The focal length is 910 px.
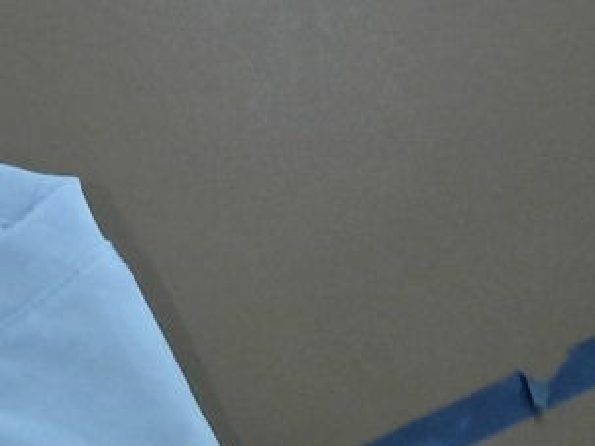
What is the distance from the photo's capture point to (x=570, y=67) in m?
0.235

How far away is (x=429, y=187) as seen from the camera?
0.732 feet

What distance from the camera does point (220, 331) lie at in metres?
0.210

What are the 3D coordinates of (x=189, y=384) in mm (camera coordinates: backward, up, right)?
(-206, -37, -25)

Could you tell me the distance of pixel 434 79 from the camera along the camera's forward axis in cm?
23.3

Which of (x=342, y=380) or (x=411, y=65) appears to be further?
(x=411, y=65)

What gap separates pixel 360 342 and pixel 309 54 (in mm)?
75

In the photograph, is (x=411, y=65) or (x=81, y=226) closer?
(x=81, y=226)

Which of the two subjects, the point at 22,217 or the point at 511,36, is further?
the point at 511,36

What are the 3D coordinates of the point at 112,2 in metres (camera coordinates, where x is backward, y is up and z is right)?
(-0.238, 0.058, -0.049)

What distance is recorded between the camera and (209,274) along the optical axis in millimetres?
214

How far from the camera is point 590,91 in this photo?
0.766 ft

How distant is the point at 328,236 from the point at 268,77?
4.5 centimetres

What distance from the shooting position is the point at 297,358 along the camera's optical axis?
208 mm

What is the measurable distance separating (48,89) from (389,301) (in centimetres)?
10.1

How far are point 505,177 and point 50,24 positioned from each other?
12.2cm

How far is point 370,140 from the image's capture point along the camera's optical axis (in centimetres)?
22.7

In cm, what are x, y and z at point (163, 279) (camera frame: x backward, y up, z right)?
(-21.4, -1.4, -3.2)

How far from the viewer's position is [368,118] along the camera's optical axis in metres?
0.229

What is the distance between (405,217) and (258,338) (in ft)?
0.150

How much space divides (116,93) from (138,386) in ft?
0.248
